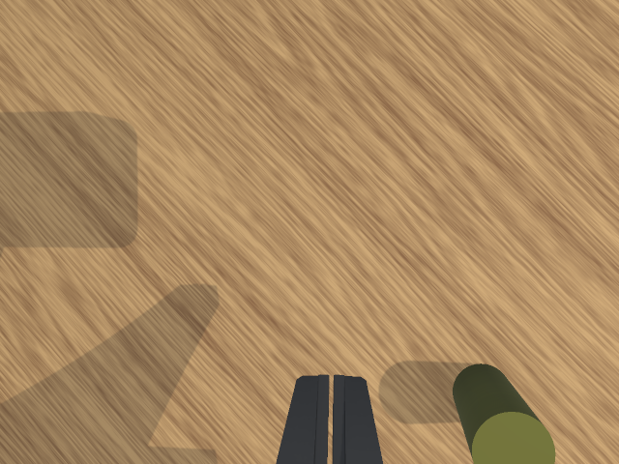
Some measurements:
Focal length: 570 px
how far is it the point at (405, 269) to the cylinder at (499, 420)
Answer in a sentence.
My estimate is 3.4 inches.
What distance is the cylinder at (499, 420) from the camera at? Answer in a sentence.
I'd say 6.4 inches.
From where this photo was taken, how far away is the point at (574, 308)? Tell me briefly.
8.8 inches, roughly.
